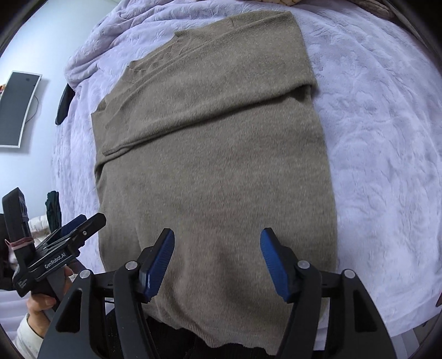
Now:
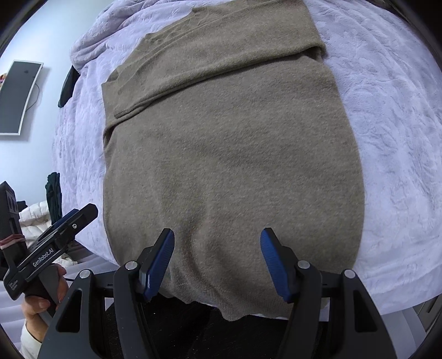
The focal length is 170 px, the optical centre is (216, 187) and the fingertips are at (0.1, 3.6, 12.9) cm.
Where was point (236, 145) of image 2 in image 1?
[209, 209]
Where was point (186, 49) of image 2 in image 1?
[165, 86]
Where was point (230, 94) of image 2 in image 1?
[207, 148]
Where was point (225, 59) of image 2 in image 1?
[202, 105]
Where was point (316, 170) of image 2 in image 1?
[287, 241]
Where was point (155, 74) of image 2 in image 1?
[137, 115]
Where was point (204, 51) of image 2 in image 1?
[182, 91]
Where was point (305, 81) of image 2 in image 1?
[287, 135]
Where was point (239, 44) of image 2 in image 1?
[218, 83]
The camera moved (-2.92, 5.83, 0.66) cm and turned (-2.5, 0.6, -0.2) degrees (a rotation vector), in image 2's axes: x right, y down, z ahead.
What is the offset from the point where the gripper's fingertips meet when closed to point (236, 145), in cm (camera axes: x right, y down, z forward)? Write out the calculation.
Match in image 1: (209, 209)
Lens distortion: small
Without the rotation = (209, 209) rotated by (2.5, -0.6, 0.2) degrees = (207, 201)
Shift in y = 201 − 145 = 56 px
Pixels from centre = 201 − 187 = 14 px
Depth = (focal length × move down − pixels from centre × move ahead) / shift = (170 × 5.83 − 14 × 0.66) / 56 = (991.1 − 9.24) / 56 = 981.86 / 56 = 17.5 cm
Right of the camera ≈ 2.1 cm
Down from the camera ≈ -4.5 cm
Offset = (right, down, depth) − fingertips = (2.1, -4.5, 17.5) − (0.1, 3.6, 12.9) = (2.0, -8.1, 4.6) cm
Would closing now pinch that exact spot? no
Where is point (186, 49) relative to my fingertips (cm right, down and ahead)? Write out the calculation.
Match in image 1: (165, 86)
Lens distortion: too large to triangulate
Depth ≈ 19.7 cm
Right of the camera ≈ -4.7 cm
Down from the camera ≈ -21.7 cm
Offset = (right, down, depth) − fingertips = (-4.7, -21.7, 19.7) − (0.1, 3.6, 12.9) = (-4.8, -25.3, 6.8) cm
Would closing now pinch that exact spot? no
